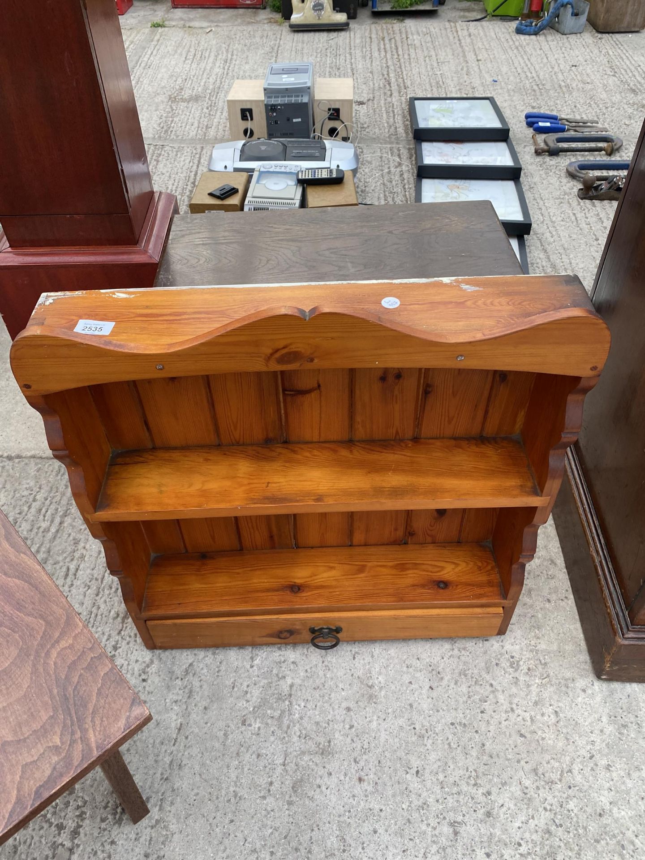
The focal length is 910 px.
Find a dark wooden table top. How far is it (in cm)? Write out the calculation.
Pixel: (335, 244)
Opposite edges: (165, 252), (505, 236)
Apparent size = √((505 - 165)² + (252 - 236)²) = 340 px
True size ≈ 56.8 cm
Depth = focal length · true size / apparent size = 910 · 56.8 / 340 = 152.0 cm
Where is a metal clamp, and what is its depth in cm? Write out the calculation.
Pixel: (574, 143)
Opposite edges: (533, 144), (622, 143)
Apparent size = √((622 - 533)² + (144 - 143)²) = 89 px
True size ≈ 25.6 cm
Depth = focal length · true size / apparent size = 910 · 25.6 / 89 = 261.8 cm
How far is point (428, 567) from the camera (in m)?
1.48
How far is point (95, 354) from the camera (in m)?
1.13
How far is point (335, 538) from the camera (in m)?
1.49
